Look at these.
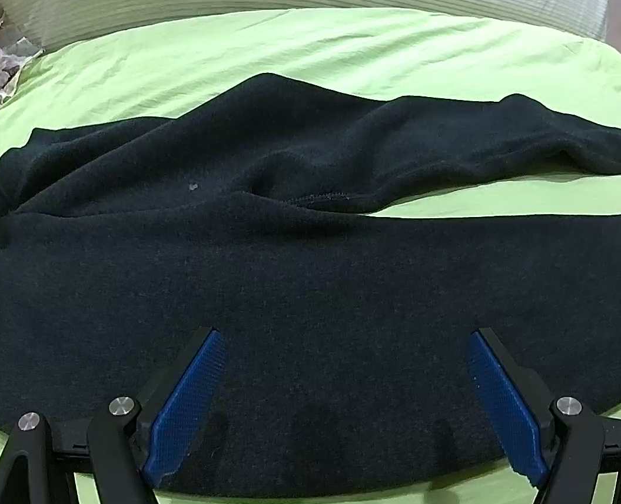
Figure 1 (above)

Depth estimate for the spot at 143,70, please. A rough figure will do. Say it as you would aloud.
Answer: Forty-three centimetres.
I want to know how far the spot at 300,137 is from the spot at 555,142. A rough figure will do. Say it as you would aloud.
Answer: Twenty-two centimetres.
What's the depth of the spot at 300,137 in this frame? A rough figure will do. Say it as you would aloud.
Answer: Twenty-nine centimetres.
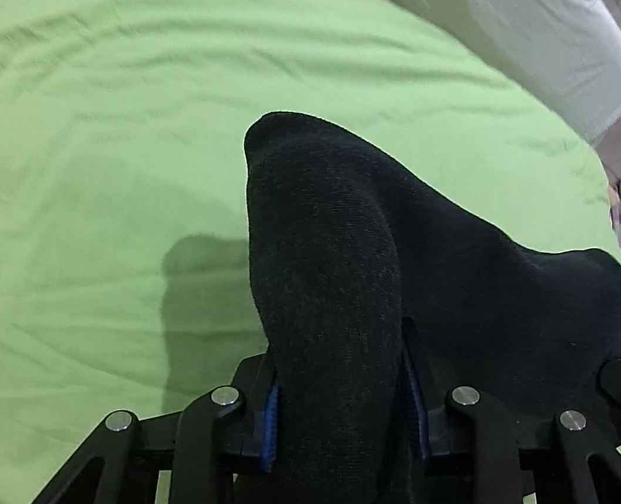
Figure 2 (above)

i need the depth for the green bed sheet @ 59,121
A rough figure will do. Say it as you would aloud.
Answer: Seventeen centimetres.
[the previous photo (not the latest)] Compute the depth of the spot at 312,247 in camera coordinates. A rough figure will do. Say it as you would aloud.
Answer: Twenty-one centimetres.
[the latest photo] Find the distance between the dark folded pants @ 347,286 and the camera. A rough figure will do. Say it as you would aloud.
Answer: Ten centimetres.
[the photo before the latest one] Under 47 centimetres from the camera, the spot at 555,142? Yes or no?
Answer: Yes.
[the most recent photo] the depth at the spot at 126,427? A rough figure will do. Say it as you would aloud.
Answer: Seven centimetres.
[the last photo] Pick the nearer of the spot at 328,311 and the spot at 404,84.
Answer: The spot at 328,311.
